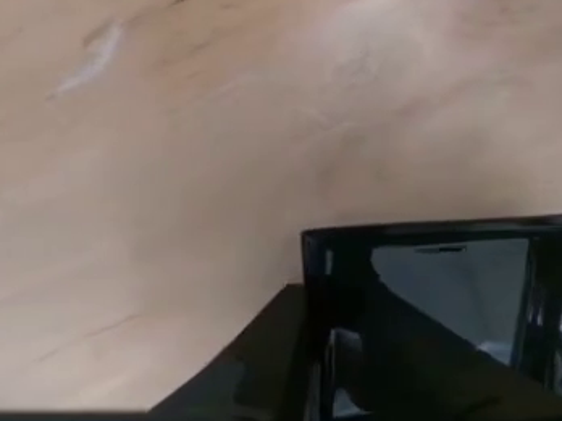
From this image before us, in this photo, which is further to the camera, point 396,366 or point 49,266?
point 49,266

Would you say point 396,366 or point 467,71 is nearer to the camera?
point 396,366

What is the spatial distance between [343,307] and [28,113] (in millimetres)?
66

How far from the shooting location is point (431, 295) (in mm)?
101

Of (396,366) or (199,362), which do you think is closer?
(396,366)

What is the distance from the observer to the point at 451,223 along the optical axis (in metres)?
0.10

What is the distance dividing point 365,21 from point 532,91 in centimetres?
3.7

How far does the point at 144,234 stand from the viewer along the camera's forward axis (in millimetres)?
100

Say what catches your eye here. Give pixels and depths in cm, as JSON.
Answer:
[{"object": "square black plate", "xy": [527, 289], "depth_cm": 10.3}]

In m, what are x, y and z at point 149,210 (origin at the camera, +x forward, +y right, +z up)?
(0.099, -0.025, 0.000)

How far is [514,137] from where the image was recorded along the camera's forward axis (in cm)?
10.5

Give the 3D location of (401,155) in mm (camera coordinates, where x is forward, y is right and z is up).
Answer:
(103, 24, 11)

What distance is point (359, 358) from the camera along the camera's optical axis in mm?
102

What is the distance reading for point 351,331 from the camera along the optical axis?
0.331ft

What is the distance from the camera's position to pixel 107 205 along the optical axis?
9.7cm

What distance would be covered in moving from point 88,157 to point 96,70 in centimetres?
1.5

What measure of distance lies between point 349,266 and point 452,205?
0.03 meters

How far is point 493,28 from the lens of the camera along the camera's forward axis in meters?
0.10
